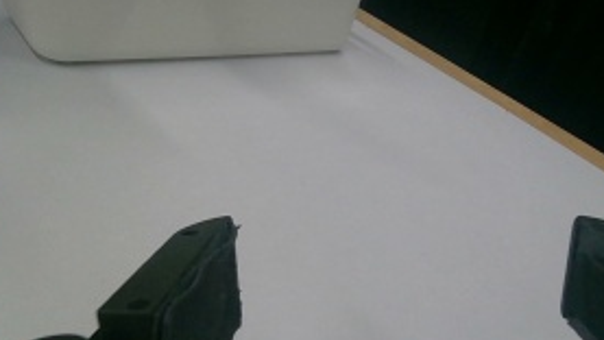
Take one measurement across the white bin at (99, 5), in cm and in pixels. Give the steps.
Real size ≈ 26.1 cm
Opposite edges: (7, 7), (356, 7)
Size in pixels = 356 − 7 = 349 px
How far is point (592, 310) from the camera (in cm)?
9.0
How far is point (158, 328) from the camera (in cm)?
6.4
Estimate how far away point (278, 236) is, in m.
0.243
